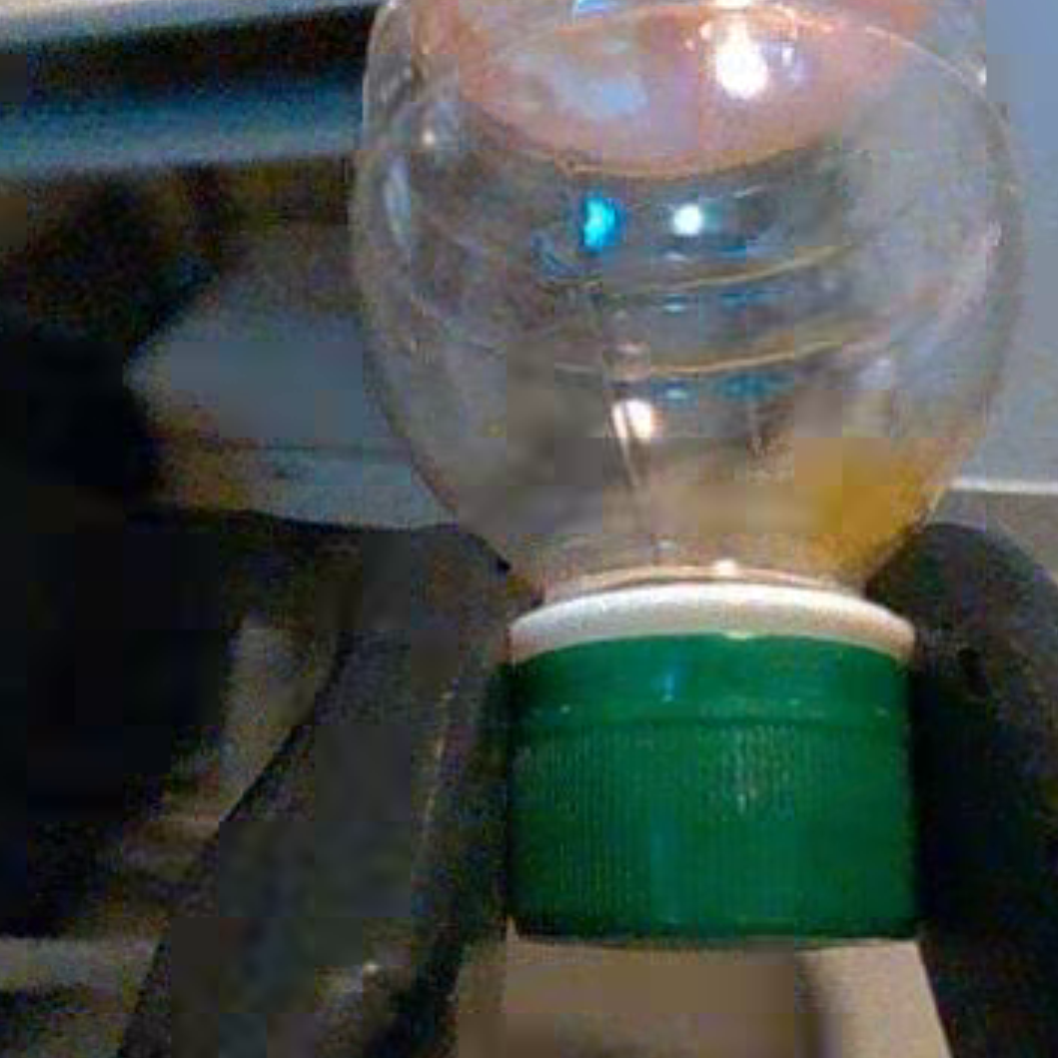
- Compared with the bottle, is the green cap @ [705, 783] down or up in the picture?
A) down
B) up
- A)
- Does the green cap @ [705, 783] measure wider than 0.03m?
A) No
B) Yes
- A)
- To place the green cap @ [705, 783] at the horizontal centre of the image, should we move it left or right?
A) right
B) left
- B)
